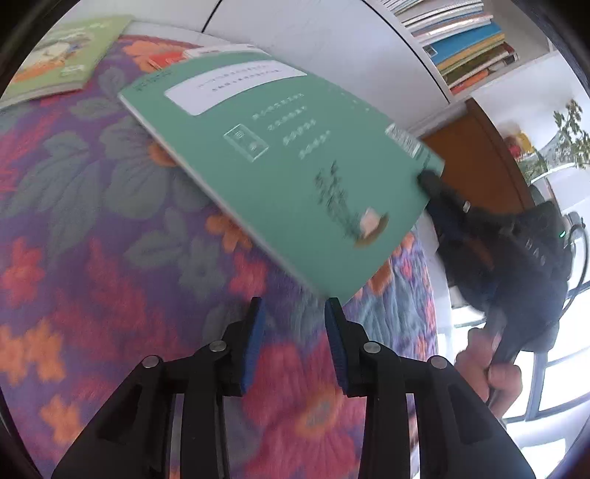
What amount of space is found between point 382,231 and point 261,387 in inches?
4.42

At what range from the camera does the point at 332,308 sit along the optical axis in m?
0.104

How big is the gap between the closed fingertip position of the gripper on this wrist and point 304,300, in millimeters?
9

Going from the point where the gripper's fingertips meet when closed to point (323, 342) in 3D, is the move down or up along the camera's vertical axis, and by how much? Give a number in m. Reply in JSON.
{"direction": "down", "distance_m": 0.027}

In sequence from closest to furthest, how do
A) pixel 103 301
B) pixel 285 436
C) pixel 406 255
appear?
pixel 103 301 < pixel 285 436 < pixel 406 255

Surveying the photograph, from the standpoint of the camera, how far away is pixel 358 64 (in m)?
0.280

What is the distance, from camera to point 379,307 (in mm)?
179

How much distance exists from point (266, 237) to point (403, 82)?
16.77 inches

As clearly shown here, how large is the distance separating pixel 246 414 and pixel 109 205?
12.7cm

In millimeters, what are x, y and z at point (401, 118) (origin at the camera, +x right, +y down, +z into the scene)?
(242, -284, 404)

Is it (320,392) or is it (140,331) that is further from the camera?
(320,392)

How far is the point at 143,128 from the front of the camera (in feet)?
0.343

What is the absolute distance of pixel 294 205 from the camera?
0.119 metres

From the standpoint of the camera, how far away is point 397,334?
7.28 inches

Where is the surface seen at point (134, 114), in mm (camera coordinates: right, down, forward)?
(-103, -86, 102)

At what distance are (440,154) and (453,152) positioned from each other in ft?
0.110

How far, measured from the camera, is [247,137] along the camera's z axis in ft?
0.400

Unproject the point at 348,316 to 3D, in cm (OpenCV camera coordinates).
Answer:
(4.0, 5.1, 15.4)

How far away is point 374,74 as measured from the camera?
11.77 inches

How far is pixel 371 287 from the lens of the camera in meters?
0.180

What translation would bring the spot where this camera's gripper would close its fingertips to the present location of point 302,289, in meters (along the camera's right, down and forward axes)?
(0.006, -0.008, 0.009)

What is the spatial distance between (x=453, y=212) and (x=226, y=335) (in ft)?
0.542

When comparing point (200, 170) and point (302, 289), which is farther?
point (302, 289)

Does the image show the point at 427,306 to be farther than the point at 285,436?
Yes

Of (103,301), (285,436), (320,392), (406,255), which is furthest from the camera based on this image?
(406,255)

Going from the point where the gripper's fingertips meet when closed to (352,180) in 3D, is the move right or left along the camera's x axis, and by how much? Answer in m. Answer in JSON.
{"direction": "right", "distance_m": 0.036}

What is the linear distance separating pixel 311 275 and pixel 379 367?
2.40 inches
